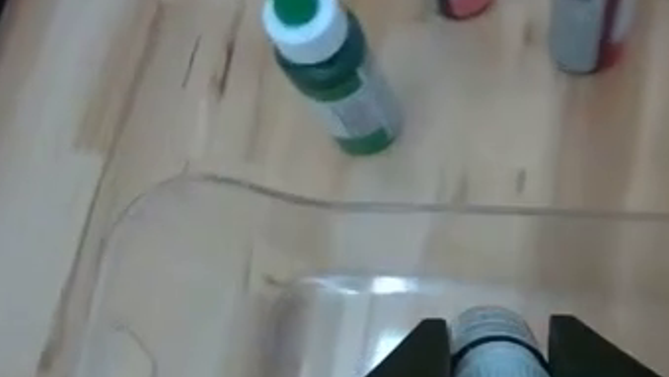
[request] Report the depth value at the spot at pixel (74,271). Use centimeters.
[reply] Roughly 34.2 cm
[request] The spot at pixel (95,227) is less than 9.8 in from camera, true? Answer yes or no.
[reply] No
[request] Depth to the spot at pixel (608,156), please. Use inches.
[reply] Roughly 11.0 in
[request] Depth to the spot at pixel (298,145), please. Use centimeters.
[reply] Roughly 32.8 cm
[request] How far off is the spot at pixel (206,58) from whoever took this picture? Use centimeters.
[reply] Roughly 36.1 cm
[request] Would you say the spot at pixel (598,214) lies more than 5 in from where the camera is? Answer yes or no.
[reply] Yes
